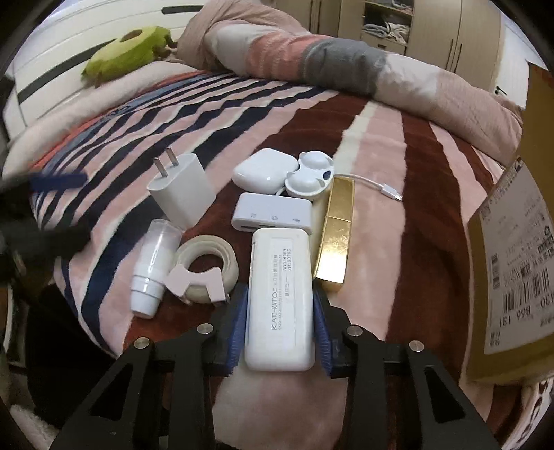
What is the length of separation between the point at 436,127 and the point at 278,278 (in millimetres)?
508

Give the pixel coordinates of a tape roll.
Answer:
[204,270]

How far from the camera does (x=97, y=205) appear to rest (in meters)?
0.166

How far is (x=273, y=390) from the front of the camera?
0.295 feet

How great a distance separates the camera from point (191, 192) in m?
0.143

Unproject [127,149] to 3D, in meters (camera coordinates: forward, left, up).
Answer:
(0.227, 0.208, 0.122)

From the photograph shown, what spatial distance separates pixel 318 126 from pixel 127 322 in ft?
0.919

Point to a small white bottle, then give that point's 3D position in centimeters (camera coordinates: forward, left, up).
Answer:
(152, 270), at (11.0, 7.3, -2.0)

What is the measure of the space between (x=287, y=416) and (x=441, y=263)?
15.0 centimetres

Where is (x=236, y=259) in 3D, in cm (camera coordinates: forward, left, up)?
(12.4, 2.3, -1.4)

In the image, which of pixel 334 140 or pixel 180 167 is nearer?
pixel 180 167

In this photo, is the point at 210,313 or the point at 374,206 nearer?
the point at 210,313

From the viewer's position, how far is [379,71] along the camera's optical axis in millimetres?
321

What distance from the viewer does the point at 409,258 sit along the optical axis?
13.1 centimetres

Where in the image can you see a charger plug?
(180, 194)

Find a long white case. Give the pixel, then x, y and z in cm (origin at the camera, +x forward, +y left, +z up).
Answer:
(278,297), at (10.5, -0.1, -3.1)

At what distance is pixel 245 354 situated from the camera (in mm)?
92

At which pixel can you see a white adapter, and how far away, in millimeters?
(271, 215), 140 millimeters

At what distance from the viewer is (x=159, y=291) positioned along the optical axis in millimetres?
110

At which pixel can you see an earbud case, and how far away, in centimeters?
[265,171], 16.5 centimeters

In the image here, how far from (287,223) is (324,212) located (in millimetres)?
33

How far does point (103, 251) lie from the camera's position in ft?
0.449

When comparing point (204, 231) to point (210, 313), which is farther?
point (204, 231)
